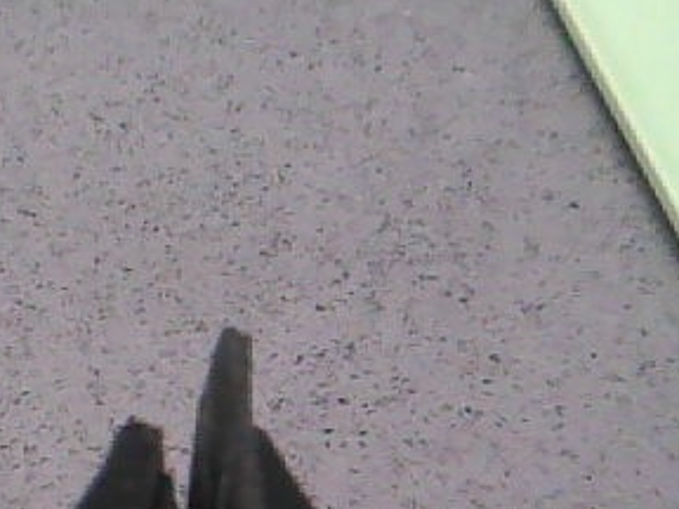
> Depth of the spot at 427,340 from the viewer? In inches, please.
Roughly 13.8in
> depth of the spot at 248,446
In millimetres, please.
Roughly 112mm
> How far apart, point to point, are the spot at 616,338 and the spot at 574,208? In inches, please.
Roughly 2.1in
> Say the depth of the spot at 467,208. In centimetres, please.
Roughly 39.1cm
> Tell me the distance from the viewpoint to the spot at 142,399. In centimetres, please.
Roughly 32.6cm
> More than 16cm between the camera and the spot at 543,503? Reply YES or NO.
YES
